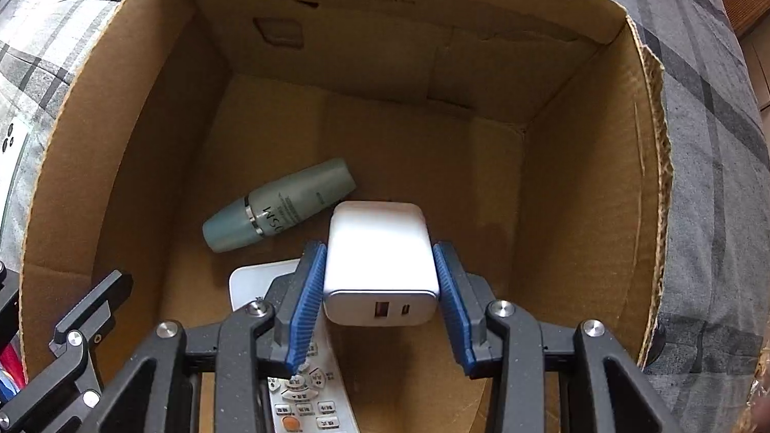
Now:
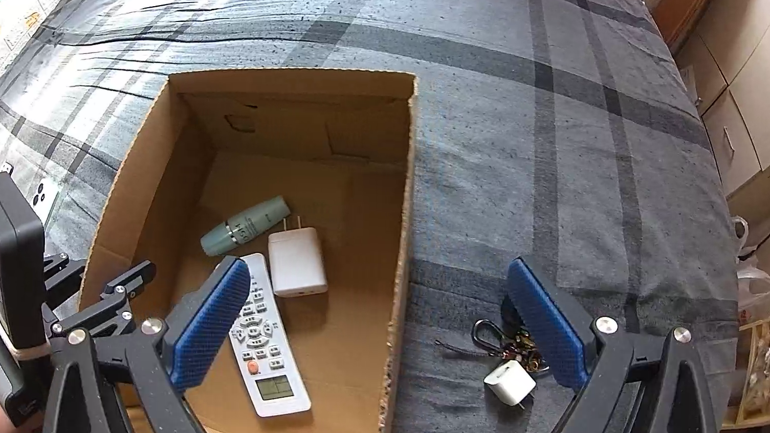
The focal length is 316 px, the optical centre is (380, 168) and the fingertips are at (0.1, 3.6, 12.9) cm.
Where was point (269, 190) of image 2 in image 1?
[320, 148]
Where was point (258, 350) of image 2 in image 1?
[301, 406]
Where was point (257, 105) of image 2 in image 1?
[314, 2]
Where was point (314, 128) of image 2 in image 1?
[408, 51]
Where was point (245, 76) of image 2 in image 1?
out of view
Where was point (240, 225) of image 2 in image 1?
[271, 207]
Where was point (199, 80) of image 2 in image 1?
out of view
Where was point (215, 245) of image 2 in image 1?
[227, 237]
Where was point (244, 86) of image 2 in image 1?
out of view
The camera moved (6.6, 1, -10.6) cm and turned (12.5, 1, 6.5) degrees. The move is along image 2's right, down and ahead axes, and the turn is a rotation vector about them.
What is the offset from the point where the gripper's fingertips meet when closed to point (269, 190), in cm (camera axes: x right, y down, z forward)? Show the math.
Same point in image 1: (320, 148)
Lens distortion: too large to triangulate
Estimated depth ≈ 29.0 cm
Right of the camera ≈ -10.7 cm
Down from the camera ≈ 2.2 cm
Offset = (right, down, depth) - fingertips = (-10.7, 2.2, 29.0) - (0.1, 3.6, 12.9) = (-10.8, -1.4, 16.1) cm
Between the fingers? no
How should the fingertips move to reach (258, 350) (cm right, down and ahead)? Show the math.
Same point in image 1: (301, 406)
Lens distortion: too large to triangulate
Estimated depth ≈ 19.8 cm
Right of the camera ≈ -9.3 cm
Down from the camera ≈ 13.9 cm
Offset = (right, down, depth) - fingertips = (-9.3, 13.9, 19.8) - (0.1, 3.6, 12.9) = (-9.4, 10.3, 6.9) cm
Between the fingers? no
